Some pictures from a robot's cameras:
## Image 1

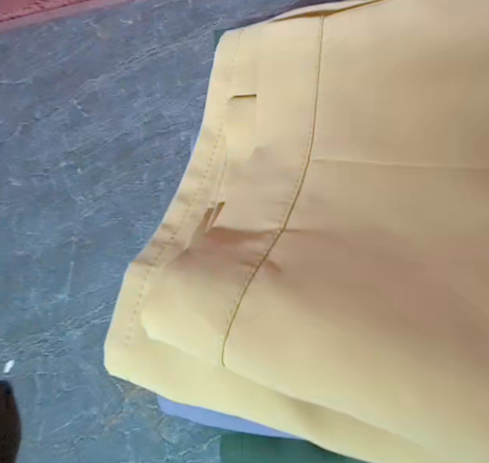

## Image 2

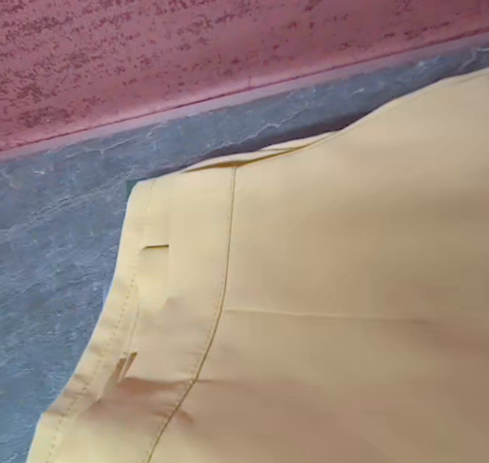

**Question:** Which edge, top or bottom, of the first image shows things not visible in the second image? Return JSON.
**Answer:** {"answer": "bottom"}

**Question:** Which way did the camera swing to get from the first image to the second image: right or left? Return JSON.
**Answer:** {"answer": "right"}

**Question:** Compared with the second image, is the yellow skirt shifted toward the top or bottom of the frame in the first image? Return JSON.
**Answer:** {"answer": "top"}

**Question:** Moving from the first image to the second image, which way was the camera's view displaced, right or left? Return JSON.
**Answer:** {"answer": "right"}

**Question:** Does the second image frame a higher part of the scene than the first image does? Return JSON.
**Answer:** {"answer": "yes"}

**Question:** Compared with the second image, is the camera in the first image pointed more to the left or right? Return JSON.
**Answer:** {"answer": "left"}

